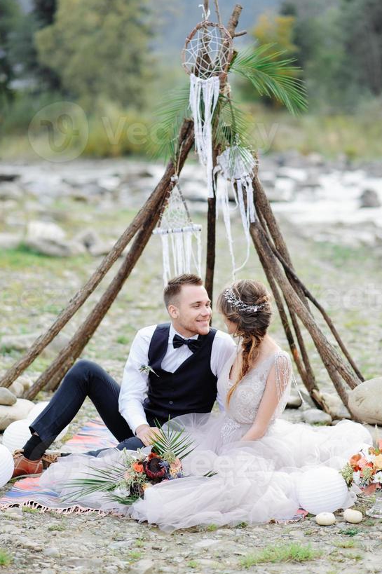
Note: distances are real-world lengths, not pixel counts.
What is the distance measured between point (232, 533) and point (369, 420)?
1.65 m

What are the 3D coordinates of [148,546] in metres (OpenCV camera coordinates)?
(-0.19, 1.20, 3.72)

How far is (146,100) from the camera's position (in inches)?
1489

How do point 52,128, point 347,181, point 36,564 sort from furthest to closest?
point 52,128
point 347,181
point 36,564

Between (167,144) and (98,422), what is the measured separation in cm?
198

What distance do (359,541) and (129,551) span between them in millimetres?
1061

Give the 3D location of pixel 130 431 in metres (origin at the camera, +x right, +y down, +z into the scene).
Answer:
(-0.35, 0.85, 4.74)

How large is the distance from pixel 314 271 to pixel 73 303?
622 centimetres

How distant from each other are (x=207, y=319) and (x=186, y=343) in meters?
0.19

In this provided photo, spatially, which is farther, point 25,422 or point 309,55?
point 309,55

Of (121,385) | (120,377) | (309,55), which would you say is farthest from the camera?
(309,55)

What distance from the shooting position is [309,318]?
5377 millimetres

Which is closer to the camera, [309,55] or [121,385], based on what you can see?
[121,385]

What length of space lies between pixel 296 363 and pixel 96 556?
8.73ft

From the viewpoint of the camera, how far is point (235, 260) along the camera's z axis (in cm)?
1191

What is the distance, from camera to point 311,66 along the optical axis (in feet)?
138

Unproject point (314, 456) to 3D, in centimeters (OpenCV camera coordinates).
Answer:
(67, 93, 442)

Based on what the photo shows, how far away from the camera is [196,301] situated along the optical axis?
4.50 metres

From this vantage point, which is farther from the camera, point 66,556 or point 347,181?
point 347,181

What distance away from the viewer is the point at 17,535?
3791mm

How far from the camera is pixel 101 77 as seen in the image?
124ft

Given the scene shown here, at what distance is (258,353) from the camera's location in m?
4.45

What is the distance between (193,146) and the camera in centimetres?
576
